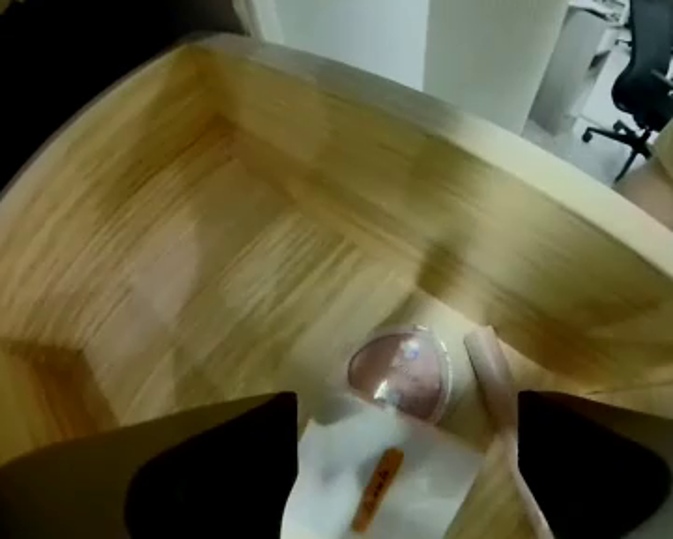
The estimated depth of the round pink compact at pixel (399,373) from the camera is 13.1 centimeters.
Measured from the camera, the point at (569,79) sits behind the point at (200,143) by 76.0 centimeters.
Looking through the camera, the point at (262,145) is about 14.3 centimeters away.
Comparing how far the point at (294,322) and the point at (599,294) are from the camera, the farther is the point at (294,322).
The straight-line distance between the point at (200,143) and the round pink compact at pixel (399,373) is 17.1 centimeters.
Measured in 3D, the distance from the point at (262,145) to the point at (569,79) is 164.9 centimeters.
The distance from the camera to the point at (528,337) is 10.3 centimeters.
